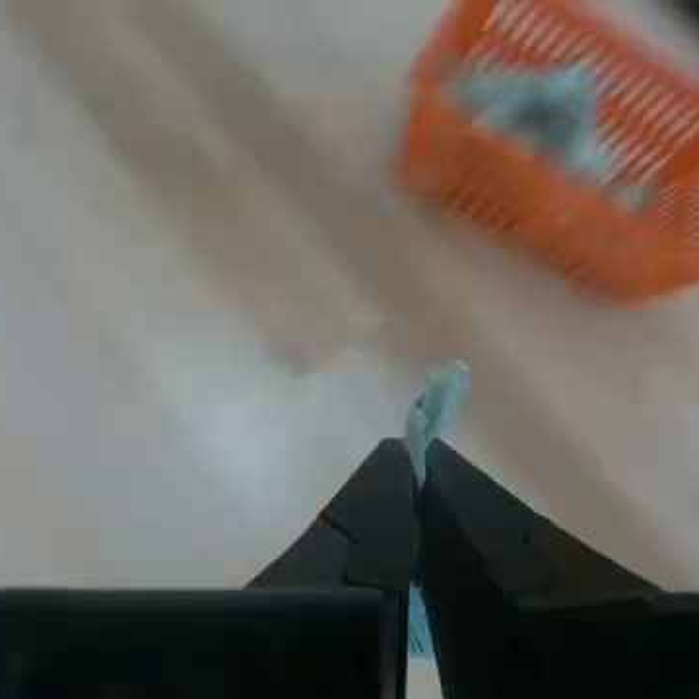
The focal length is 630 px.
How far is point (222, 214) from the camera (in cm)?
25.4
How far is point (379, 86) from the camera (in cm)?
31.1
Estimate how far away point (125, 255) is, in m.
0.234
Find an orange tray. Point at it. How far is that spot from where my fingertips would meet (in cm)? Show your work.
Where the fingertips would meet: pixel (411, 462), depth ≈ 10.9 cm
Orange tray: pixel (633, 255), depth ≈ 26.2 cm
Ahead = object depth - fingertip depth = 26.2 - 10.9 = 15.3 cm
Right of the fingertips ≈ 10.7 cm
Down from the fingertips ≈ -6.0 cm
Straight-line distance = √(ahead² + right² + down²) = √(15.3² + 10.7² + (-6.0)²) = 19.6 cm
